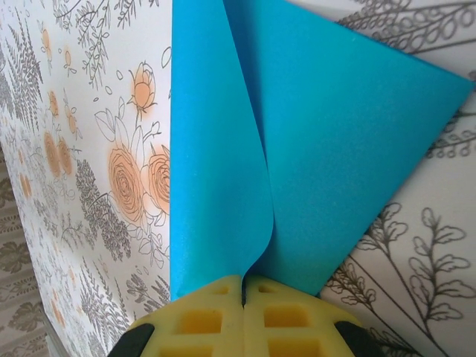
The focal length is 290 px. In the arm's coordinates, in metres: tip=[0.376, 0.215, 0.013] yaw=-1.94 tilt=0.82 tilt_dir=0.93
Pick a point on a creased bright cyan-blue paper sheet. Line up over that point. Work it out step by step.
Creased bright cyan-blue paper sheet: at (303, 119)
Spot straight below the gripper: (249, 285)
Gap right in the image ≈ 0.021 m
Gap up in the image ≈ 0.054 m
Image right, in the arm's axes = (cos(yaw), sin(yaw)) = (cos(-1.94), sin(-1.94)) = (-0.361, -0.933)
Image up, in the arm's axes = (-sin(yaw), cos(yaw)) = (0.933, -0.361)
Move = gap right × image right + gap up × image up = 0.021 × (-0.361, -0.933) + 0.054 × (0.933, -0.361) = (0.043, -0.039) m
Goal = tip + move = (0.376, 0.215) + (0.043, -0.039) = (0.419, 0.176) m
Length of the move = √(0.043² + (-0.039)²) = 0.058 m
Lined up before the move (within 0.02 m)? 0.058 ≥ 0.02, so no
